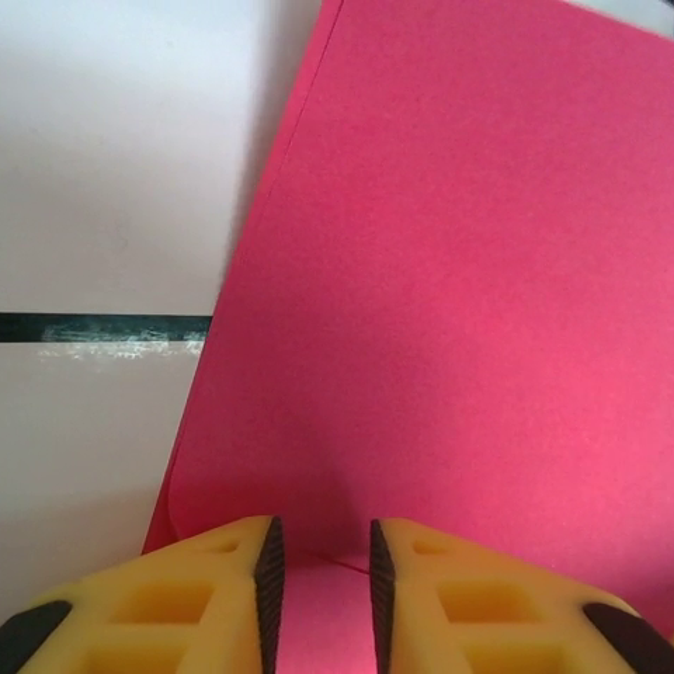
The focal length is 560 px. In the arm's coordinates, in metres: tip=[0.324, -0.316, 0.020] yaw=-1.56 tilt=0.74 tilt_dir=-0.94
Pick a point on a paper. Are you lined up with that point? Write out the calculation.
Paper: at (492, 333)
Where the gripper would land if lowered straight down: (322, 540)
Offset right in the image ~ 0.024 m
Offset up in the image ~ 0.035 m
Image right, in the arm's axes = (cos(yaw), sin(yaw)) = (cos(-1.56), sin(-1.56)) = (0.011, -1.000)
Image up, in the arm's axes = (-sin(yaw), cos(yaw)) = (1.000, 0.011)
Move = offset right * image right + offset up * image up = 0.024 * (0.011, -1.000) + 0.035 * (1.000, 0.011) = (0.035, -0.024) m
Target = tip + move = (0.324, -0.316) + (0.035, -0.024) = (0.359, -0.340) m
Distance to move = sqrt(0.035**2 + (-0.024)**2) = 0.042 m
Lined up (within 0.02 m)? 0.042 >= 0.02, so no
